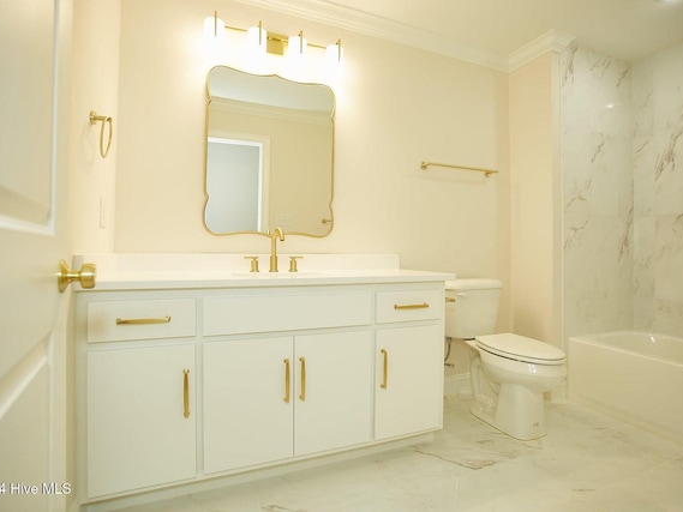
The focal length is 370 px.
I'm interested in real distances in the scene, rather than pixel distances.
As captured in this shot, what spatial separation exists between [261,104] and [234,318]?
1215mm

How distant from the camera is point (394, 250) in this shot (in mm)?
2381

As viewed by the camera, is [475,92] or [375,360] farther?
[475,92]

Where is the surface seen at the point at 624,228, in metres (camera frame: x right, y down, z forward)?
(2.14, -0.21, 2.77)

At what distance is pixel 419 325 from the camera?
1.80 meters

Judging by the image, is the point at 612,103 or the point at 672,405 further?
the point at 612,103

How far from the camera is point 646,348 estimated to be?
2.62m

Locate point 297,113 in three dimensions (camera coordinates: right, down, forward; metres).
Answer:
(-0.25, -0.81, 2.10)

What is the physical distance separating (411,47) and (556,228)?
155 centimetres

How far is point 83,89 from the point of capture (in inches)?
50.1

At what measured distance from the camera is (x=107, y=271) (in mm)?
1530

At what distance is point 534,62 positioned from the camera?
8.48 feet

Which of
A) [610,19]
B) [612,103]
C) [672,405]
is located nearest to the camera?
[672,405]

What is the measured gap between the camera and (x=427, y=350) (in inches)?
71.5

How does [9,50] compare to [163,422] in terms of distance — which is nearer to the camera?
[9,50]

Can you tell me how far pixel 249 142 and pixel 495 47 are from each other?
190 cm

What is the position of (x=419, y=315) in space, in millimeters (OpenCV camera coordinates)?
(380, 292, 1798)

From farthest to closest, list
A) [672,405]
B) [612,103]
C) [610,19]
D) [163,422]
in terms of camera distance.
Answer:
[612,103]
[610,19]
[672,405]
[163,422]

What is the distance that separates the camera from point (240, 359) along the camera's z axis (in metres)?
1.44

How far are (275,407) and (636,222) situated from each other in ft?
9.77

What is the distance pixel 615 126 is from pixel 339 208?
87.6 inches

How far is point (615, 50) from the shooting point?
2667 millimetres

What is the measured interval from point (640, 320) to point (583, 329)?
1.99 feet
